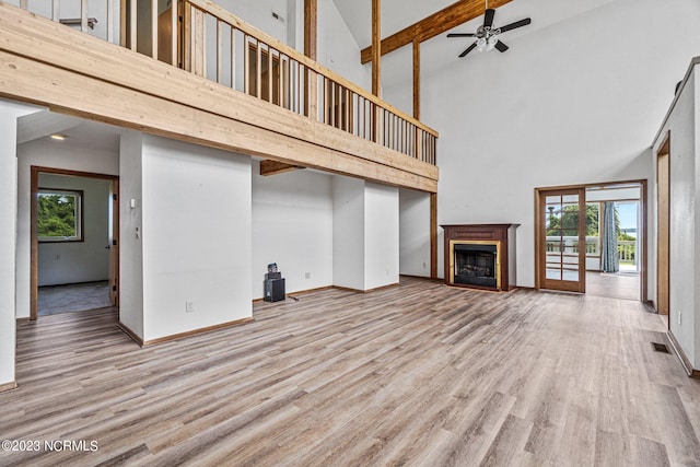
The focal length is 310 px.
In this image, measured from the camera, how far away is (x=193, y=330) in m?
3.58

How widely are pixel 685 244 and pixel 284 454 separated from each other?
12.2 ft

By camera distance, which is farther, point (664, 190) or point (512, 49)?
point (512, 49)

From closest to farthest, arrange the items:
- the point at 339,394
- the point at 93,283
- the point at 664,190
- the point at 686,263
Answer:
the point at 339,394 → the point at 686,263 → the point at 664,190 → the point at 93,283

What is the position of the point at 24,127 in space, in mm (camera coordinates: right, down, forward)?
(-2860, -932, 2711)

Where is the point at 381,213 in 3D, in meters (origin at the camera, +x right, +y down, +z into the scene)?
(0.64, -0.41, 6.36)

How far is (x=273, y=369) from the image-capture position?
105 inches

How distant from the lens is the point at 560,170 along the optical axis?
597 cm

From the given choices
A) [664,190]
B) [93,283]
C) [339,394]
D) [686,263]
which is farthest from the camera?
[93,283]

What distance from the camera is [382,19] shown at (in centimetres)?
707

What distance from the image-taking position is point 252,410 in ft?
6.73

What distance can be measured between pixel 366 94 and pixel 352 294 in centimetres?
348

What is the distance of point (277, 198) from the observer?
559 centimetres

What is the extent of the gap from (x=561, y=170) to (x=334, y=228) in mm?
4599

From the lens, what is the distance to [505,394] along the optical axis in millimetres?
2254

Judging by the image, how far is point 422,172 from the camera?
6598 mm

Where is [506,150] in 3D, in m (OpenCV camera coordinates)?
(3.32, -1.76, 6.53)

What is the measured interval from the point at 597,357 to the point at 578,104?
4.95 m

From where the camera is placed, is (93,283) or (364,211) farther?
(93,283)

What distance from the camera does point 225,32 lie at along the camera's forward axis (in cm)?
516

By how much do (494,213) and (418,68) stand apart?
144 inches

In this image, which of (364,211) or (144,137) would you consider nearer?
(144,137)

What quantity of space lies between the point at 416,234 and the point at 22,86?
23.2 ft
